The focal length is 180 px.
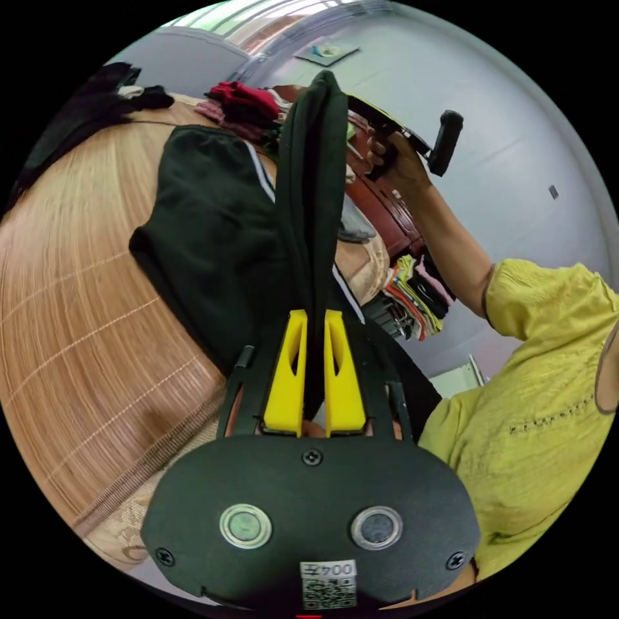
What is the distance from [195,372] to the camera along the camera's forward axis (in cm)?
15.8

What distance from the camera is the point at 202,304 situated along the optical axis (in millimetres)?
169

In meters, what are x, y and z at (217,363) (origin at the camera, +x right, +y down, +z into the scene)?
(-0.099, 0.050, 0.173)

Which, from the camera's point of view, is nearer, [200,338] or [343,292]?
[200,338]

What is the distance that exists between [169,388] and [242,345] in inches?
3.49

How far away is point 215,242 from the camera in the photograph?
0.21 metres

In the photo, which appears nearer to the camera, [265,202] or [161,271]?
[161,271]

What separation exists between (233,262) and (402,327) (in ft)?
3.69

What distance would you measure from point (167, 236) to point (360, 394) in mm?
235

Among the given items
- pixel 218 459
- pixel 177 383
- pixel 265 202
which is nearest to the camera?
pixel 218 459

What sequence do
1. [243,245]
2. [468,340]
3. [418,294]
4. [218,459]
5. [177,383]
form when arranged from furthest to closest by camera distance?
[468,340]
[418,294]
[243,245]
[177,383]
[218,459]

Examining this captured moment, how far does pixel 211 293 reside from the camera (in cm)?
18.3

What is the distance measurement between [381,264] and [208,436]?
1.15 m

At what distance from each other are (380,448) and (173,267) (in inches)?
8.41

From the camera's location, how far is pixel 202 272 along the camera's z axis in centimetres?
17.9

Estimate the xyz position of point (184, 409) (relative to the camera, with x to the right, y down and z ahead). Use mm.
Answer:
(-119, 87, 134)

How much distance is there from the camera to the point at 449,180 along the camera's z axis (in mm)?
937

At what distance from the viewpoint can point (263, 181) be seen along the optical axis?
38.5cm

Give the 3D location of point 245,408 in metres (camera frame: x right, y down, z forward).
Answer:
(-0.026, 0.036, 0.064)

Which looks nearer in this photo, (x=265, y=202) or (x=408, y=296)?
(x=265, y=202)

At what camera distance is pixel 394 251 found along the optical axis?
1139 mm

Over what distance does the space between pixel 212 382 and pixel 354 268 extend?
63.3 cm

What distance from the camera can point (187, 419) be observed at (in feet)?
0.43
